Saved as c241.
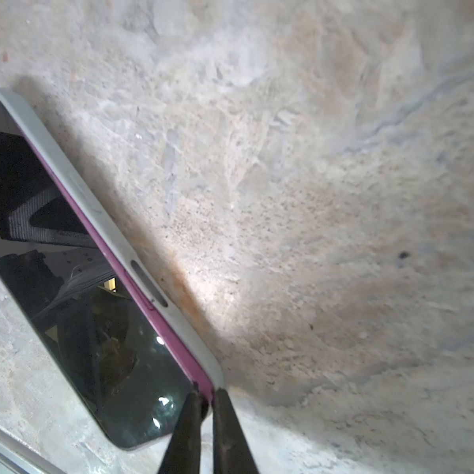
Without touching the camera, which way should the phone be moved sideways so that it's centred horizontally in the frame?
Right
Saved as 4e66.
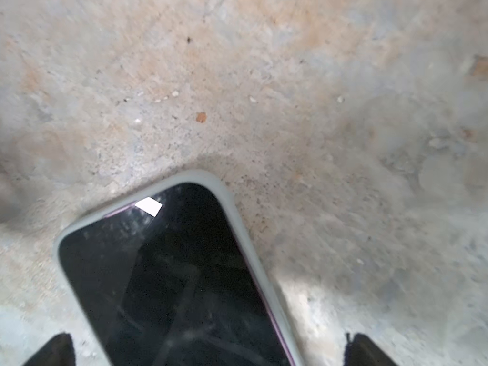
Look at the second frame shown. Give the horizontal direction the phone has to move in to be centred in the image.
Right
